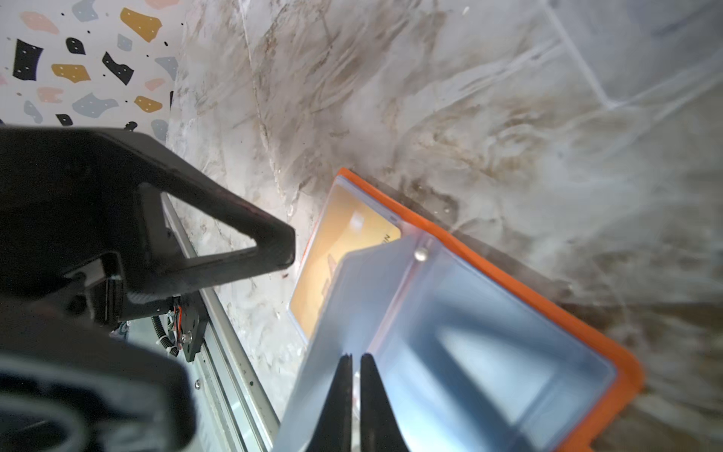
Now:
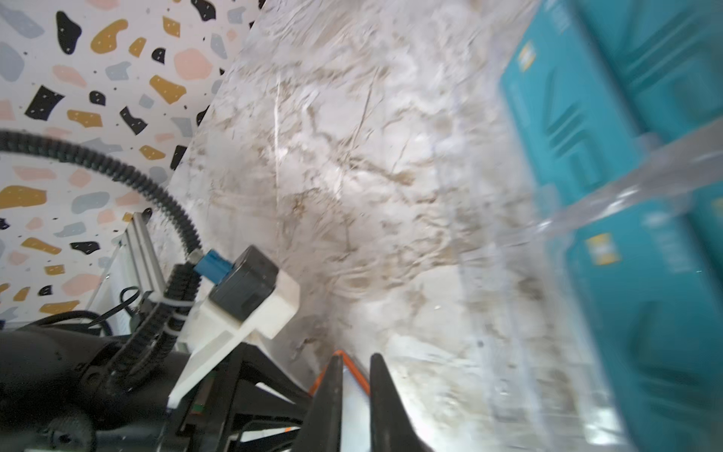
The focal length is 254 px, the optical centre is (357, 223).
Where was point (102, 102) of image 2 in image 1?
[81, 50]
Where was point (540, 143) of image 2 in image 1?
out of view
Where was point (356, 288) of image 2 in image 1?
[346, 80]
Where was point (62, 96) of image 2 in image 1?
[41, 49]
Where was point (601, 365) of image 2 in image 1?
out of view
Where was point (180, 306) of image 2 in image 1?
moved
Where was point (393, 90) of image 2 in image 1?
out of view
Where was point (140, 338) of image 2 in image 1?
moved
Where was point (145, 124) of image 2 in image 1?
[131, 71]
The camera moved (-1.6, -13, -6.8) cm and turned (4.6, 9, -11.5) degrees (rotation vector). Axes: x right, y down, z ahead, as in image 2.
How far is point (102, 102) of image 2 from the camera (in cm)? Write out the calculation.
Same point in image 1: (81, 50)
Lens distortion: small, but non-square pixels can throw off triangulation
Depth ≈ 43.4 cm
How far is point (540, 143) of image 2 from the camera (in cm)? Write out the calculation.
Same point in image 1: out of view, so can't triangulate
Depth ≈ 12.8 cm
